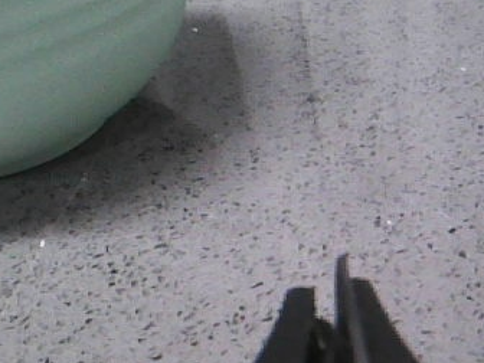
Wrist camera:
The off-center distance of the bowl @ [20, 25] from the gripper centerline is 8.9 centimeters to the left.
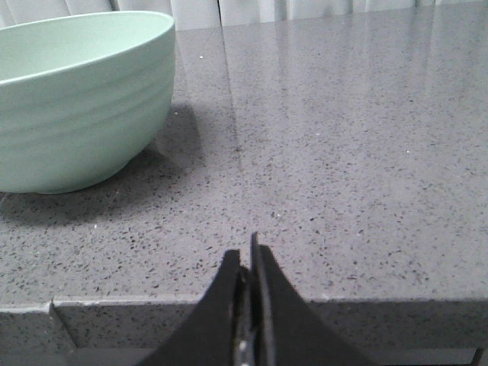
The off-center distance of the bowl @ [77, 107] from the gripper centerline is 9.1 centimeters to the left.
